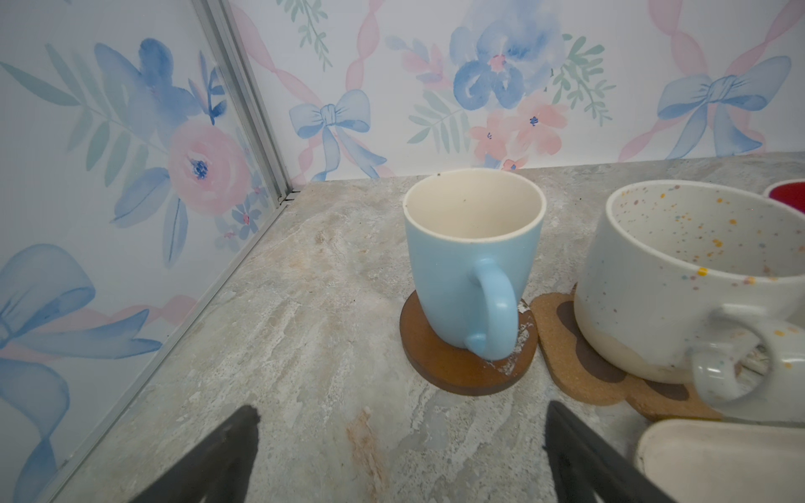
From the hand's current position, the blue cup near (x=473, y=261) is to the right.
The camera depth at the dark brown round coaster near (x=439, y=370) is 205 mm.
The left/right displacement of the dark brown round coaster near (x=439, y=370) relative to the tool tip is 33 mm to the right.
